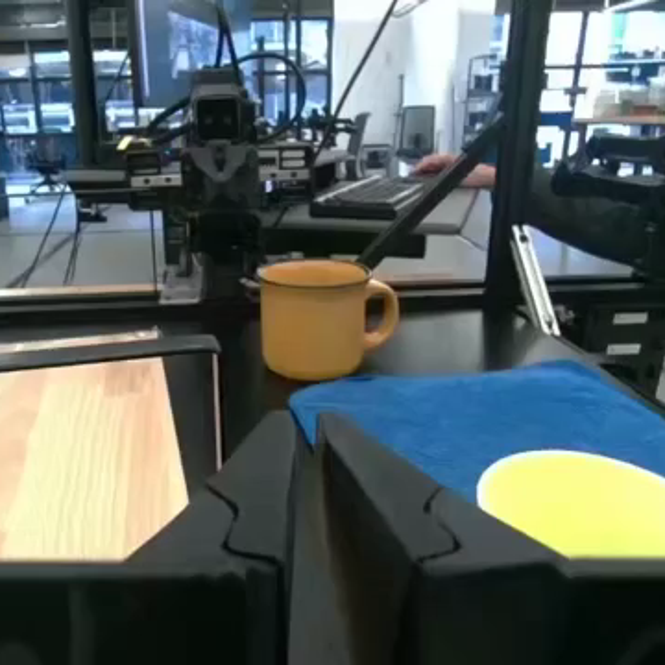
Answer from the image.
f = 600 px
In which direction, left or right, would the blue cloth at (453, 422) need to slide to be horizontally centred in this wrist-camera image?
left

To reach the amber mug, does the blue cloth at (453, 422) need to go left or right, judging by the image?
left

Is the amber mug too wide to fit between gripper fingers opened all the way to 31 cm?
no

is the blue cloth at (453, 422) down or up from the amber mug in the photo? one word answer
down

